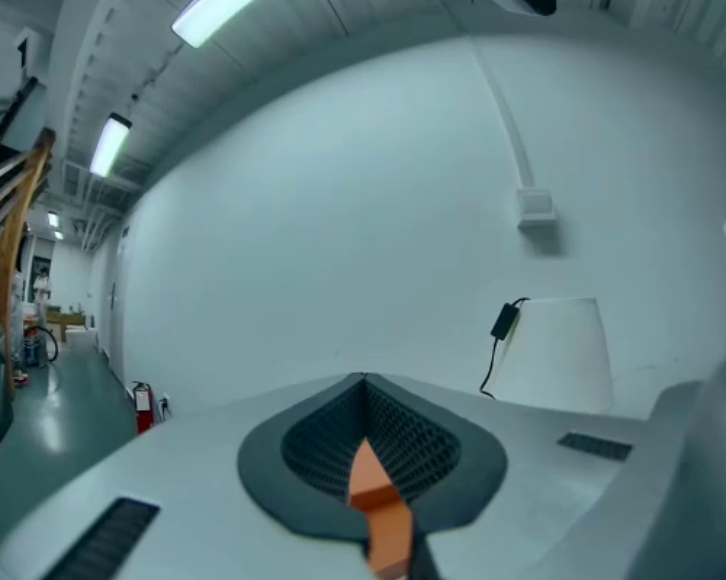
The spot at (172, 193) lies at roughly 50.3 in from the camera.
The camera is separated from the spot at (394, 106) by 24.0 in.
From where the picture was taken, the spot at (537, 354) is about 10.8 in away.
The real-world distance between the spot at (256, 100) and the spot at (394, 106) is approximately 38.5 in.
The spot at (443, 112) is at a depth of 21.3 in.
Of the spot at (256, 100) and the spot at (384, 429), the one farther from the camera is the spot at (256, 100).
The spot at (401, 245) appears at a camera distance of 22.3 in.
